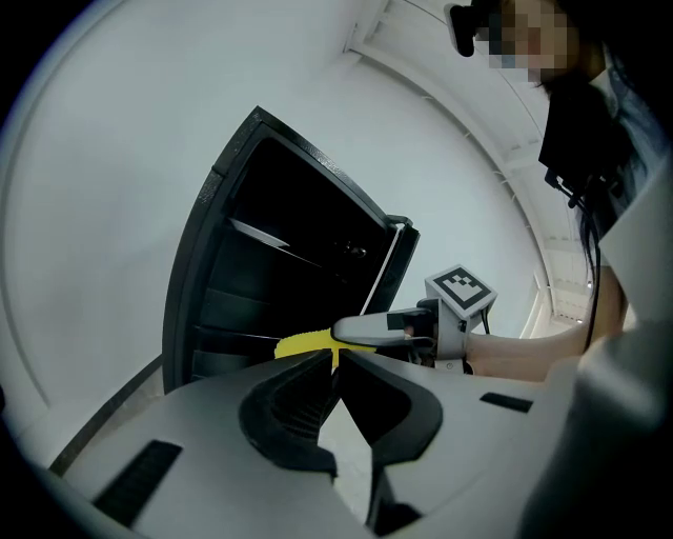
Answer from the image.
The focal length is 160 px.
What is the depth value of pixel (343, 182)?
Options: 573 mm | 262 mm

262 mm

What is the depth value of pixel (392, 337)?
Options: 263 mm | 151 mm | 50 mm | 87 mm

151 mm

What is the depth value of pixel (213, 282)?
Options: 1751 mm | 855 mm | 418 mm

418 mm

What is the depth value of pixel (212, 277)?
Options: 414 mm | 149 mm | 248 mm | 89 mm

414 mm

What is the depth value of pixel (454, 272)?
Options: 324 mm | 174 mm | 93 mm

174 mm

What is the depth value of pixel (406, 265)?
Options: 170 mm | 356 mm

356 mm

